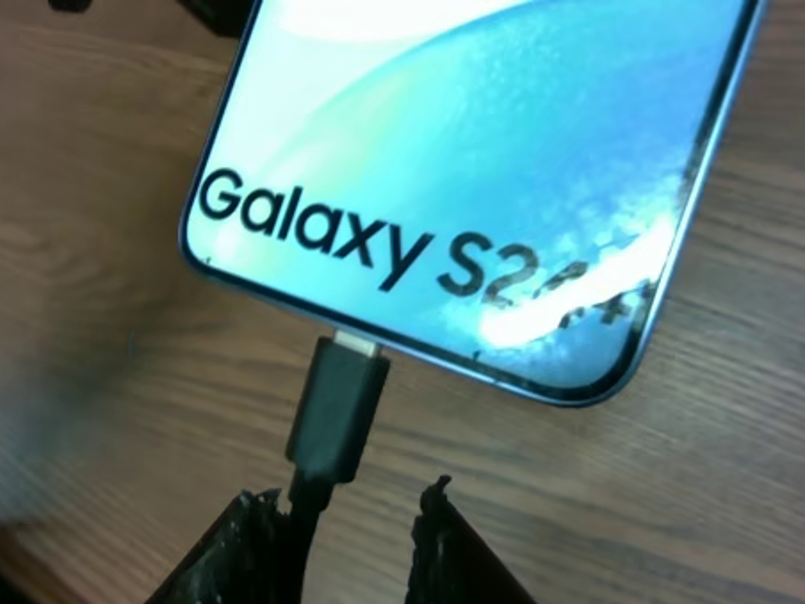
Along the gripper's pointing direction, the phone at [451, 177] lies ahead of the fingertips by one centimetre.
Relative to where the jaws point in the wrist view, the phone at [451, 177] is six centimetres up.
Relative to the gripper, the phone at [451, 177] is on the right.
